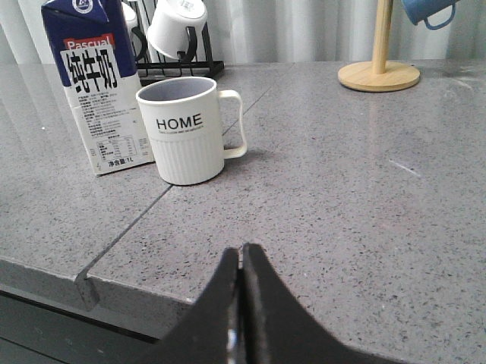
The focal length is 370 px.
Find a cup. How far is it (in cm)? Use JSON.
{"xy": [190, 131], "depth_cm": 36.5}
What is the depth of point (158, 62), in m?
0.843
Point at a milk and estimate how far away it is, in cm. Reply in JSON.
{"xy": [95, 86], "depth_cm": 39.3}
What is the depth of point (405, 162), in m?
0.392
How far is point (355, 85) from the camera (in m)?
0.591
